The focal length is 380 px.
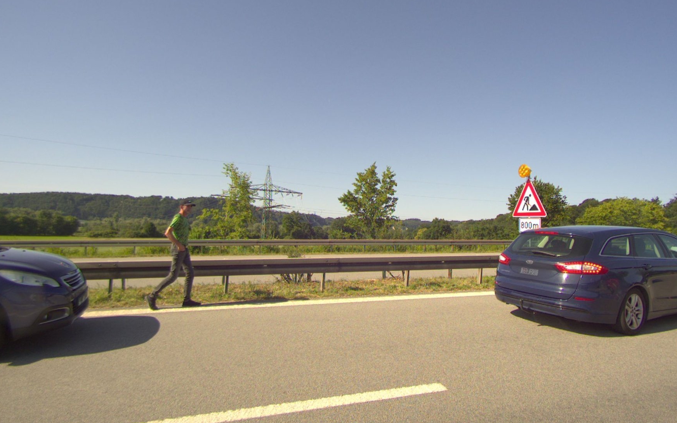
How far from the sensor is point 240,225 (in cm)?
2325

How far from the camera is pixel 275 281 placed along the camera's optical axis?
866cm

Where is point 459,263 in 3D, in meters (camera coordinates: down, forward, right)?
(1.15, 8.74, 2.78)

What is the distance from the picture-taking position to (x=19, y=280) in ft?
13.4

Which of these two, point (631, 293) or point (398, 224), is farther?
point (398, 224)

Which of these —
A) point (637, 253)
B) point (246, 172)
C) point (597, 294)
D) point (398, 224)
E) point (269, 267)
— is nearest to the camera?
point (597, 294)

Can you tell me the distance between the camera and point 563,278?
511 centimetres

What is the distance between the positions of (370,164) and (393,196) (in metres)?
3.05

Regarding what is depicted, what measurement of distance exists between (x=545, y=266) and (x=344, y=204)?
77.5 feet

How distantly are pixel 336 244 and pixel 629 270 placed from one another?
2002cm

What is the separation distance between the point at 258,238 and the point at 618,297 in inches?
682

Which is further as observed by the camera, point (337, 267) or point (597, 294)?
point (337, 267)

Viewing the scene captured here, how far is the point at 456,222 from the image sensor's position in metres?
28.0

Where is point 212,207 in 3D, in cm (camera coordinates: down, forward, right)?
(-25, 2437, -799)

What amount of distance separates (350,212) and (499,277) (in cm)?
2448

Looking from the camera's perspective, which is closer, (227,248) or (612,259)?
(612,259)

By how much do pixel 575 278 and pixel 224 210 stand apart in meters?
22.9

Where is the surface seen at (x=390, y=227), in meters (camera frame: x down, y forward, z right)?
(1.09, 26.86, 3.67)

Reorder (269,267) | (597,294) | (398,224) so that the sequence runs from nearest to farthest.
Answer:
(597,294) < (269,267) < (398,224)

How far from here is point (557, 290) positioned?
515cm

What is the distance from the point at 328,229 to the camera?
30686 mm

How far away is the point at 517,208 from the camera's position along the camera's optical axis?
10.8m

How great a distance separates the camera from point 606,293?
503 centimetres
